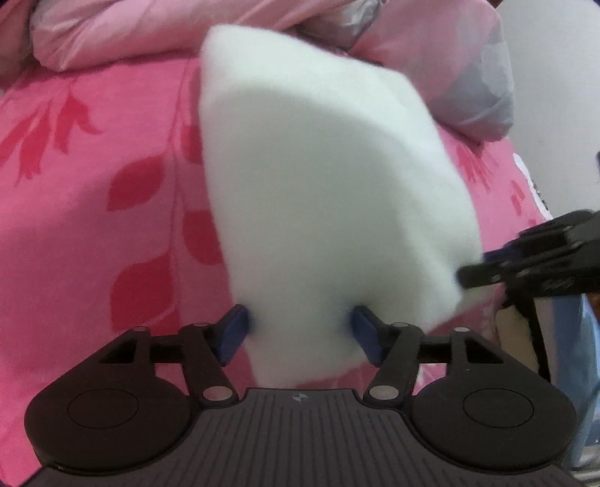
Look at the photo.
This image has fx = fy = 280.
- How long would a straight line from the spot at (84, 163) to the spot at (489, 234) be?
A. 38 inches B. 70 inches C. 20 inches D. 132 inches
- C
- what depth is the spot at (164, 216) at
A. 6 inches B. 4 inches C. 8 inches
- C
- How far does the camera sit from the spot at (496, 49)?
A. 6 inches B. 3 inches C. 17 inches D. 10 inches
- D
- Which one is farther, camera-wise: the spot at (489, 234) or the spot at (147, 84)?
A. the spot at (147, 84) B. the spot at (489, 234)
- B
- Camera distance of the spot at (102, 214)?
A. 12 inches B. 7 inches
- B
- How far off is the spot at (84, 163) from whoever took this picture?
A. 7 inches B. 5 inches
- A
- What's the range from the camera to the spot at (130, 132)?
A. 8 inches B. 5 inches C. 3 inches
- A
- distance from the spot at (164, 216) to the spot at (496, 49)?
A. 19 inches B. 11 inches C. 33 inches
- A
